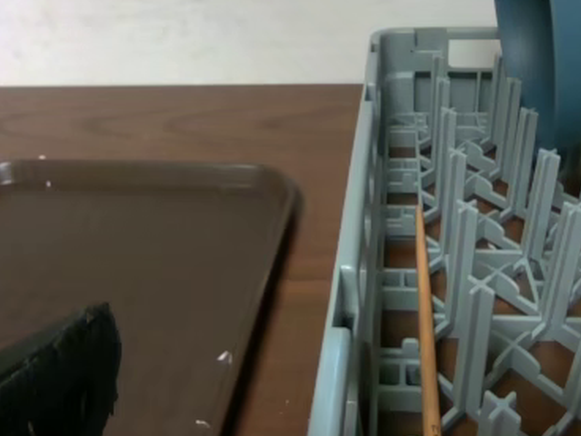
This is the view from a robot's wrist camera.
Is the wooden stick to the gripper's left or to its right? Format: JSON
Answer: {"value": "right"}
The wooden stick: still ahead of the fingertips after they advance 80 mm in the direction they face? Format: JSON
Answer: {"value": true}
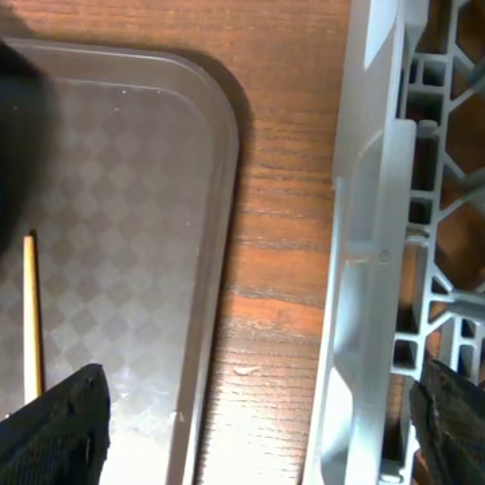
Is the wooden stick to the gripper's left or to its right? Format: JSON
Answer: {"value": "left"}
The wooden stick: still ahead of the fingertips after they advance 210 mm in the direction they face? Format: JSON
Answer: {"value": false}
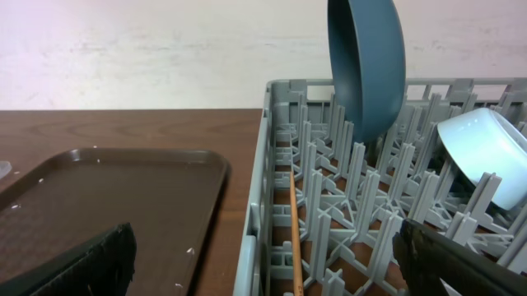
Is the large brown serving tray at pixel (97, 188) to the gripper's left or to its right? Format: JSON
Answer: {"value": "left"}
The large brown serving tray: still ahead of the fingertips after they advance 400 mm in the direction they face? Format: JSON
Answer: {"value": false}
